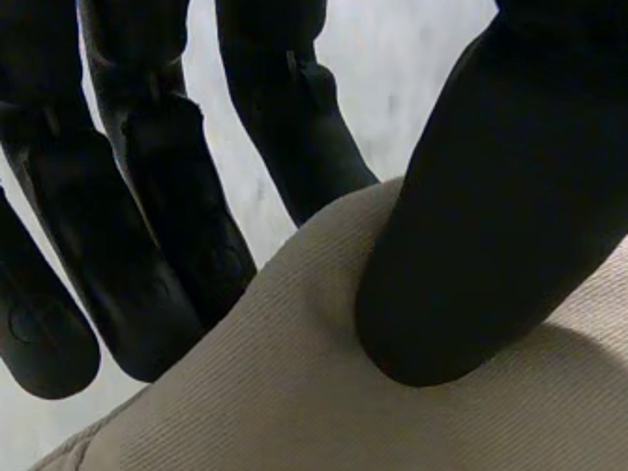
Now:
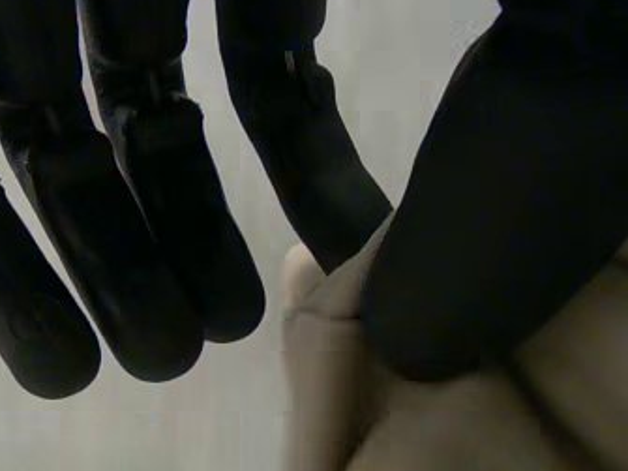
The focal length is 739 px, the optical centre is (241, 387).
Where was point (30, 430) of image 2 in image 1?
out of view
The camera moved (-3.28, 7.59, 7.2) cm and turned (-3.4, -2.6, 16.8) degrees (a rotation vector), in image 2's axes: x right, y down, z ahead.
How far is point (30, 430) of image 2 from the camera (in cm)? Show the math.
Same point in image 1: out of view, so can't triangulate
Estimated depth ≈ 49.7 cm
